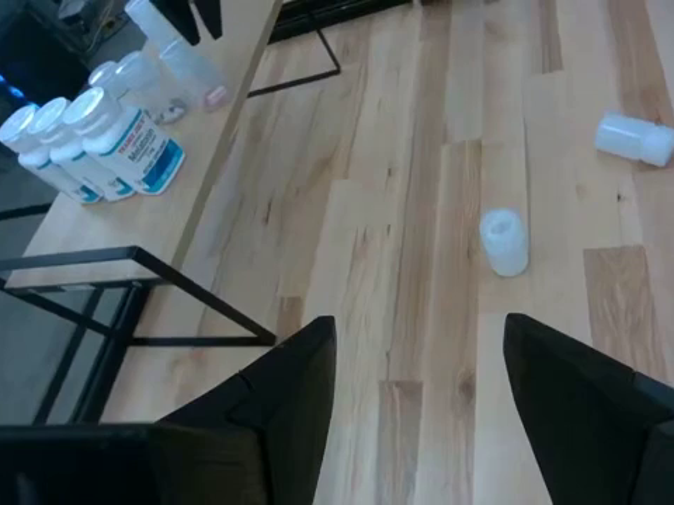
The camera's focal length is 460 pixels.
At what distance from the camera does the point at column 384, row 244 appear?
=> 46.3 centimetres
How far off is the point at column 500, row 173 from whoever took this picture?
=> 44.4 centimetres
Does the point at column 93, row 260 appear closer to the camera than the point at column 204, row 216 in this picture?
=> yes
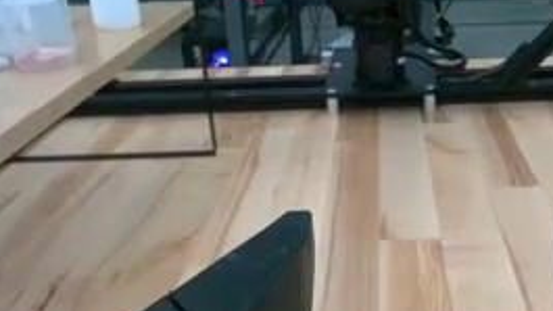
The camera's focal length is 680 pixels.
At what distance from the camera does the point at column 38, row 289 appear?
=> 47.3 centimetres
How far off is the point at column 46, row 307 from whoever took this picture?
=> 45.3 centimetres
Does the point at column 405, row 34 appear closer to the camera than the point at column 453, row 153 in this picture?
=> no
